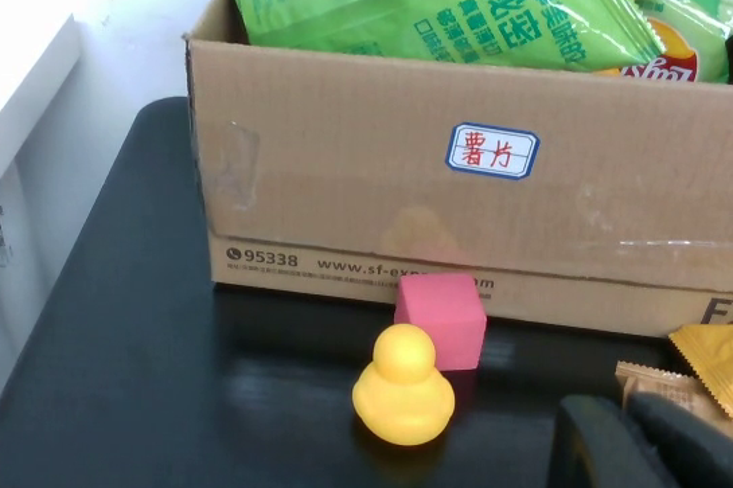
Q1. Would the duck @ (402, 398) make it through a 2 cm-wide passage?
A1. nope

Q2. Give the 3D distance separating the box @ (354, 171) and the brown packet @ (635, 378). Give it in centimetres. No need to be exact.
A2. 17 cm

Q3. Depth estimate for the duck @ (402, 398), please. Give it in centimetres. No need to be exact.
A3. 36 cm

